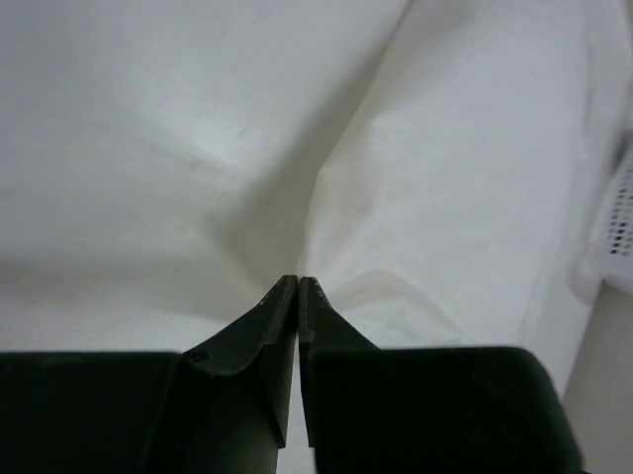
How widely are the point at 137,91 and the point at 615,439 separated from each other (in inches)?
34.59

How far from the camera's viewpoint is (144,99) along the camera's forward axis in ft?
0.493

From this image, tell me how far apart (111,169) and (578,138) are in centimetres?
51.3

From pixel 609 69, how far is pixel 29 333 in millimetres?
634

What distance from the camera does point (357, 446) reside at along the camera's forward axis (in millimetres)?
29

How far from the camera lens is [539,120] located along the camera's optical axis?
0.379 metres

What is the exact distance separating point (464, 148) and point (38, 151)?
0.276m

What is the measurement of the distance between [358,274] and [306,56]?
129mm

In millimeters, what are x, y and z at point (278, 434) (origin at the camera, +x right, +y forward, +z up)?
(-6, 71, -35)

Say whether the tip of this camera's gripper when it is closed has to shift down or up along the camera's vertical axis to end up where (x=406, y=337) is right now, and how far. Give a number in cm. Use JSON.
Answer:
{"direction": "down", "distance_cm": 5.6}

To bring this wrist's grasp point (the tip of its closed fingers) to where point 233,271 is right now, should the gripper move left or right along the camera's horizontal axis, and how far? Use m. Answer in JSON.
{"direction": "left", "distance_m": 0.033}

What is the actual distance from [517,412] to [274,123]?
0.584 ft

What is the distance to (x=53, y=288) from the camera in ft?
0.474

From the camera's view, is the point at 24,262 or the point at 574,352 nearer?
the point at 24,262

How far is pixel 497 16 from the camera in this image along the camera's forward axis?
0.292 meters

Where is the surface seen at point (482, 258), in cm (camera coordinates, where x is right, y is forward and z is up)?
(16.0, 35.6, -1.5)

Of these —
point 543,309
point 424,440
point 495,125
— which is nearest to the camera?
point 424,440

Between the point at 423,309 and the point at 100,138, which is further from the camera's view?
the point at 423,309

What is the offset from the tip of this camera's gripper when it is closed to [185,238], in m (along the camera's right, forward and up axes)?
(-0.051, 0.023, 0.018)

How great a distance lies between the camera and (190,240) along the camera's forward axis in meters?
0.175

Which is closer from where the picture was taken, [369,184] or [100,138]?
[100,138]

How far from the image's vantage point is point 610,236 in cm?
56.2

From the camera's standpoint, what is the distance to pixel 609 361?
689mm

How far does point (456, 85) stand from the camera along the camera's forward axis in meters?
0.278

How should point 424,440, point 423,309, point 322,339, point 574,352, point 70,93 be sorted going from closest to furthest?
point 424,440 < point 322,339 < point 70,93 < point 423,309 < point 574,352

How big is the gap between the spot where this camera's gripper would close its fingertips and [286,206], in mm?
66

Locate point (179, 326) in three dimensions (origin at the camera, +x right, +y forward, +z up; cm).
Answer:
(-6.1, 18.0, -3.9)
